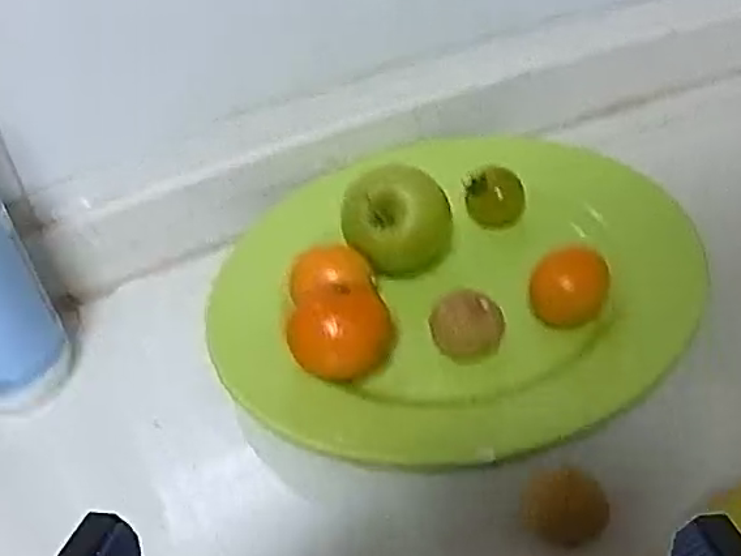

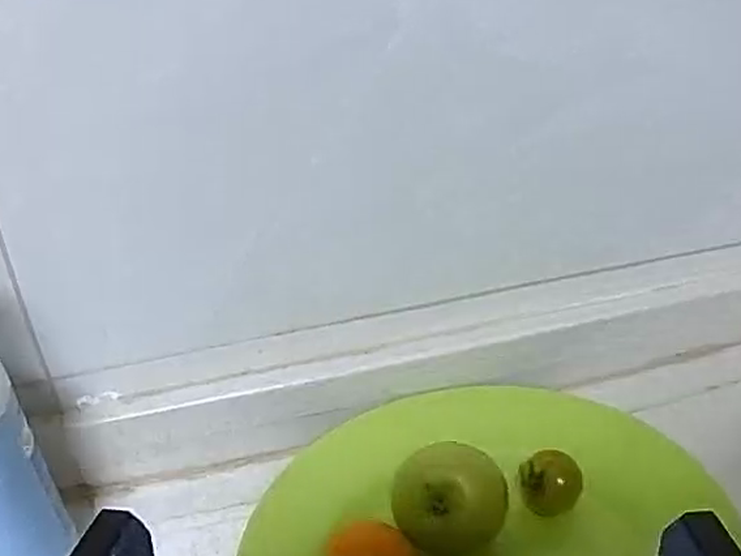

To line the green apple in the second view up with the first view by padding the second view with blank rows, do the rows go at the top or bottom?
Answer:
bottom
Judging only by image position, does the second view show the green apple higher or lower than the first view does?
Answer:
lower
